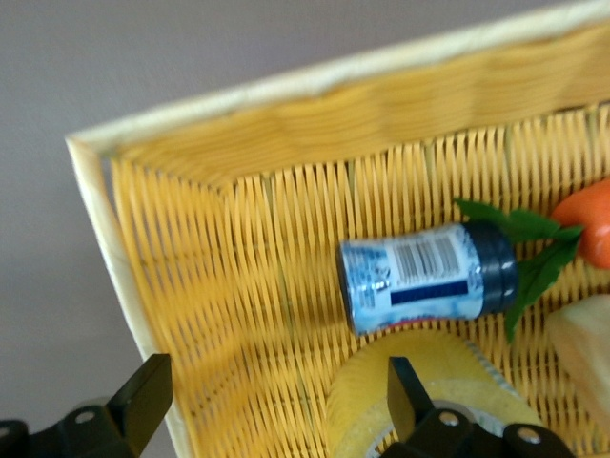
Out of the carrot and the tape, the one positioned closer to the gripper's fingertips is the tape.
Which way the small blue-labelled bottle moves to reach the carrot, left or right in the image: right.
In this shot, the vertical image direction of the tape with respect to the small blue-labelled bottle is down.
